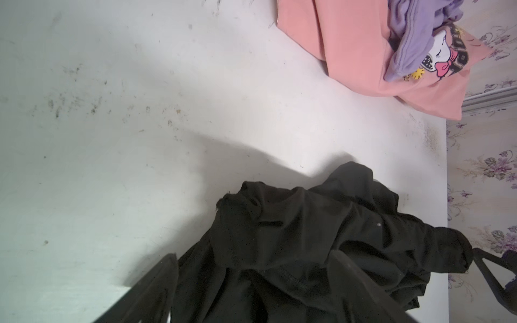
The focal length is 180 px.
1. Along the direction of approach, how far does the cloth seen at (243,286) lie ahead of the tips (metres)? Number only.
0.043
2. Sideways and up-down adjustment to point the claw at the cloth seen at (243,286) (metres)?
0.010 to the left; 0.091 down
